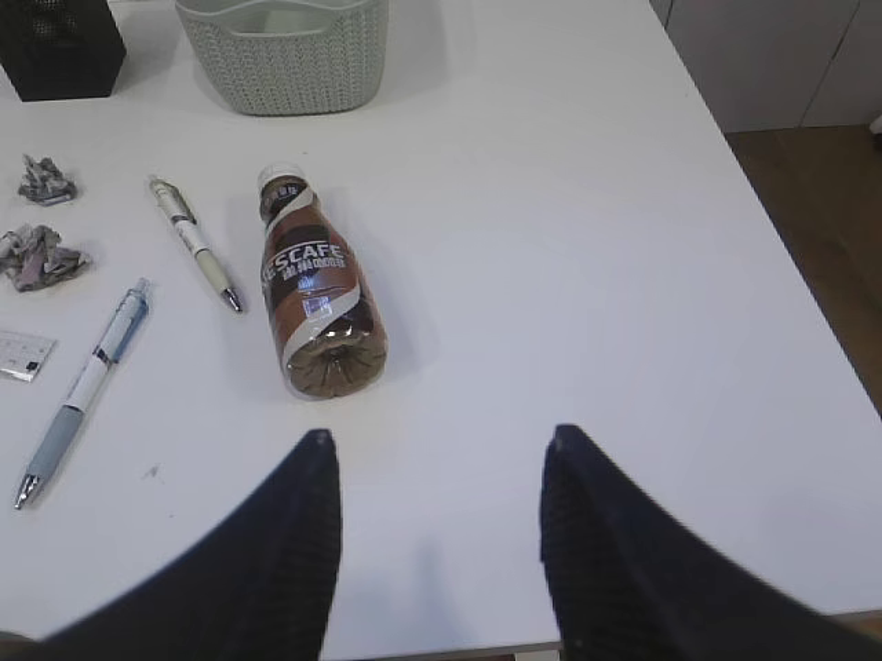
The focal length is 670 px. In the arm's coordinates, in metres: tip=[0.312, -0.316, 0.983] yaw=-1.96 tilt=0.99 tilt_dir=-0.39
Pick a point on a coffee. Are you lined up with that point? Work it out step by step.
Coffee: pixel (313, 285)
Where the gripper would land, going straight down: (434, 622)
Gap right in the image ≈ -0.061 m
Gap up in the image ≈ 0.157 m
Image right, in the arm's axes = (cos(yaw), sin(yaw)) = (cos(-1.96), sin(-1.96)) = (-0.379, -0.925)
Image up, in the arm's axes = (-sin(yaw), cos(yaw)) = (0.925, -0.379)
Move = gap right × image right + gap up × image up = -0.061 × (-0.379, -0.925) + 0.157 × (0.925, -0.379) = (0.168, -0.003) m
Goal = tip + move = (0.312, -0.316) + (0.168, -0.003) = (0.480, -0.319) m
Length of the move = √(0.168² + (-0.003)²) = 0.168 m
Lined up (within 0.02 m)? 0.168 ≥ 0.02, so no
